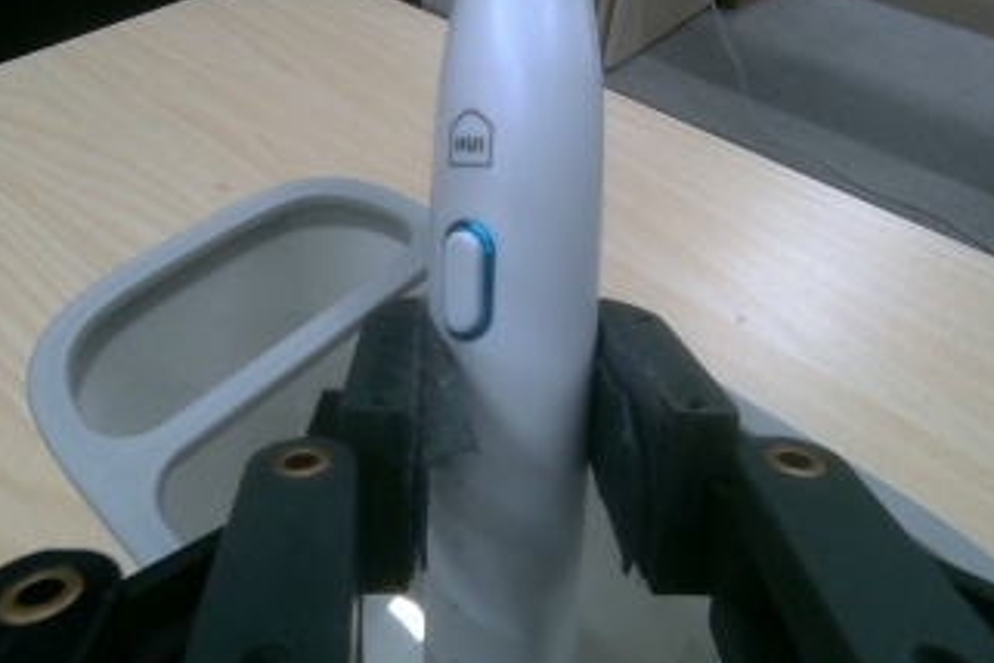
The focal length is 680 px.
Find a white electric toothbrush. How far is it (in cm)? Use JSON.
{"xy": [518, 184], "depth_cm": 8.7}
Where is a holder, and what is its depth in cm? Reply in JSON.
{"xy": [178, 348], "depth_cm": 13.0}
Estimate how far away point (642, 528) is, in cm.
7.8
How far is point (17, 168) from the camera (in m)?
0.321
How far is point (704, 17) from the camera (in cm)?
195.0
